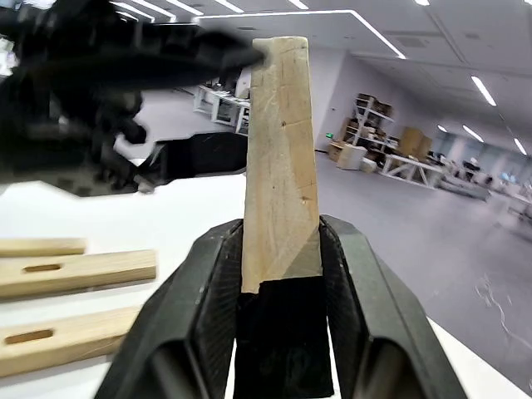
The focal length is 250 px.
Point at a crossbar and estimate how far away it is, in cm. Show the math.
Pixel: (282, 159)
Edges: (247, 164), (315, 165)
Apparent size = √((315 - 247)² + (165 - 164)²) = 68 px
Real size ≈ 2.8 cm
Depth = focal length × real size / apparent size = 250 × 2.8 / 68 = 10.3 cm
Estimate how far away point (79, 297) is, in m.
0.276
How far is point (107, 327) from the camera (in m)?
0.232
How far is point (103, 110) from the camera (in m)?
0.126
